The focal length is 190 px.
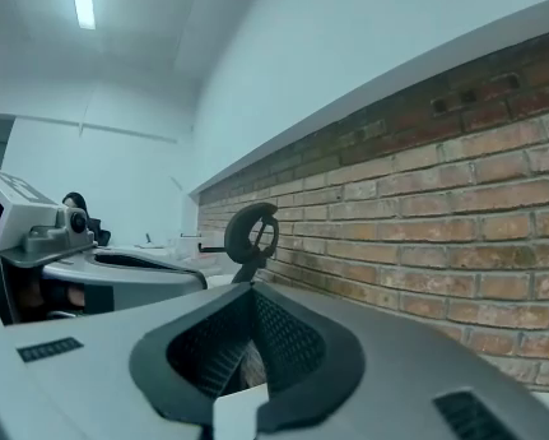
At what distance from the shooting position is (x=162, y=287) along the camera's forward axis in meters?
0.101

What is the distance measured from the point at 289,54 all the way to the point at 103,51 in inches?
112.03

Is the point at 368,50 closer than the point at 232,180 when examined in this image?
Yes

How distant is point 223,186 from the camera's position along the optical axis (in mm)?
1542

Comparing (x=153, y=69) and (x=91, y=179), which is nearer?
(x=91, y=179)

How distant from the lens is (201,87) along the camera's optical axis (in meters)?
2.184

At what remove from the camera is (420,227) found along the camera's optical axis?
41.4cm

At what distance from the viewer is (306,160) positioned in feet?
2.454

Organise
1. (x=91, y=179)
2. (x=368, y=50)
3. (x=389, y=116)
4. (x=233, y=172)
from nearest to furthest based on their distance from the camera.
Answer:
(x=368, y=50)
(x=389, y=116)
(x=233, y=172)
(x=91, y=179)

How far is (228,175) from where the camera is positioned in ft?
4.160

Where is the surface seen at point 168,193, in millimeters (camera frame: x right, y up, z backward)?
(-1318, 313, -2177)

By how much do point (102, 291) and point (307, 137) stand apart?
2.600 feet

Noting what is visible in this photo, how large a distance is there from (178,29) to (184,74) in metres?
0.711

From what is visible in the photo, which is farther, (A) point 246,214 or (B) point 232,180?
(B) point 232,180

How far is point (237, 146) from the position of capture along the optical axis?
98.6cm

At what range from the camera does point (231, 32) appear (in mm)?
1298

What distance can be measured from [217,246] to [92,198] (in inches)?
76.90

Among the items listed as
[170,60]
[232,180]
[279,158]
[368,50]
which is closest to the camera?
[368,50]

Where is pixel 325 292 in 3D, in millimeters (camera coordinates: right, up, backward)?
(175, -250, -650)

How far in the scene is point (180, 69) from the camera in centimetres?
195.8

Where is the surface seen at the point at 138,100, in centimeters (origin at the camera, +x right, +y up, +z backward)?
(-175.8, 152.5, -183.7)

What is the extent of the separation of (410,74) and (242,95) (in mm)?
920

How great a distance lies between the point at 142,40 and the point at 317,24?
2464mm
